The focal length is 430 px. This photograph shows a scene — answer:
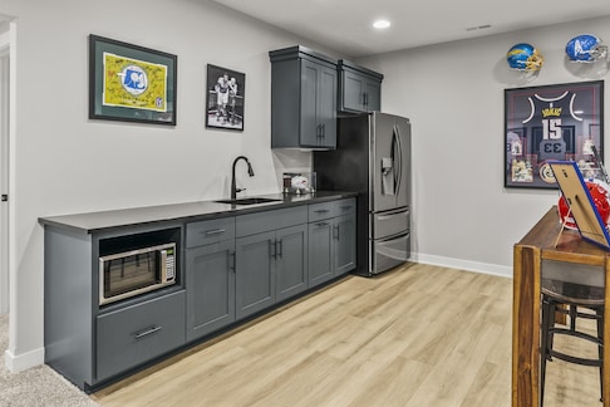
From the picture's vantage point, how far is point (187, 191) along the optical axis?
3475 millimetres

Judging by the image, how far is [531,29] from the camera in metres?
4.32

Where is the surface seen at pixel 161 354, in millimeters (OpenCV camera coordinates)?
(-860, 904, 2552)

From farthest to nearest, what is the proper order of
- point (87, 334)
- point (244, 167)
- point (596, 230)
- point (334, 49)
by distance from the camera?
1. point (334, 49)
2. point (244, 167)
3. point (87, 334)
4. point (596, 230)

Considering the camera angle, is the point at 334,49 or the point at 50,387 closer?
the point at 50,387

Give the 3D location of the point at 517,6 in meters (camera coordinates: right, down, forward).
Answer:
(1.87, -1.73, 3.73)

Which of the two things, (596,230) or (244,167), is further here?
(244,167)

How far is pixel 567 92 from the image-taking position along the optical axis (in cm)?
412

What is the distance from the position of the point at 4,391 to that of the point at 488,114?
4717 mm

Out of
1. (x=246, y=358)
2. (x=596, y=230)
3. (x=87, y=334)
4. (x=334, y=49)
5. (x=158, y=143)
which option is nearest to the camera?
(x=596, y=230)

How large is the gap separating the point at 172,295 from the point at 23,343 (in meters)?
0.91

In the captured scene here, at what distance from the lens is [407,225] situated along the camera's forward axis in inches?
196

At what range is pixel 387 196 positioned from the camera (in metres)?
4.55

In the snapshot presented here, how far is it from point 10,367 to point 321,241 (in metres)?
2.46

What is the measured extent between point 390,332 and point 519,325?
4.91 ft

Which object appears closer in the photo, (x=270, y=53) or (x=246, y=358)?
(x=246, y=358)

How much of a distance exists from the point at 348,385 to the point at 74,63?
2.57 meters

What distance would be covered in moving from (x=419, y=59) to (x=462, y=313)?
3045 mm

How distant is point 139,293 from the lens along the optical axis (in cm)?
248

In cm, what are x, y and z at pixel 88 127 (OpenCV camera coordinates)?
(-142, -50, 280)

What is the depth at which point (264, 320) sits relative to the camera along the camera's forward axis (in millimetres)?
3272

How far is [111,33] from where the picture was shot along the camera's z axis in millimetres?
2890

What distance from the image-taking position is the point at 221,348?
2.79 m
